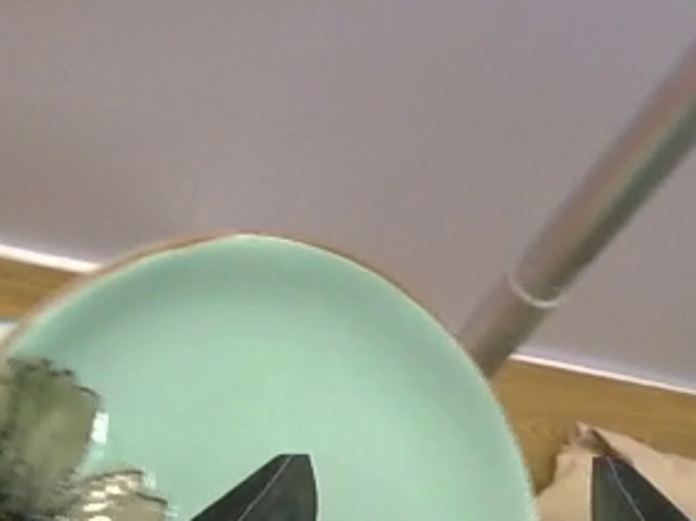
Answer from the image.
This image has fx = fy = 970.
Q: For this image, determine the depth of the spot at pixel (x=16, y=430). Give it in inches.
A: ~8.8in.
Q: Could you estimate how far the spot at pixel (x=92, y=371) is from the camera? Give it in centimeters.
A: ~23.8cm.
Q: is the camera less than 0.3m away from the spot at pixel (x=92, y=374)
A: Yes.
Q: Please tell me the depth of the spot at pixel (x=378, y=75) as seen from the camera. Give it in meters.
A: ~0.537m.
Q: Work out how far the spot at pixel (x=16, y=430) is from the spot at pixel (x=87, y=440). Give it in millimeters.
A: ~19mm.
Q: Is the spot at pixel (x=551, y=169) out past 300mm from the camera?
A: Yes.
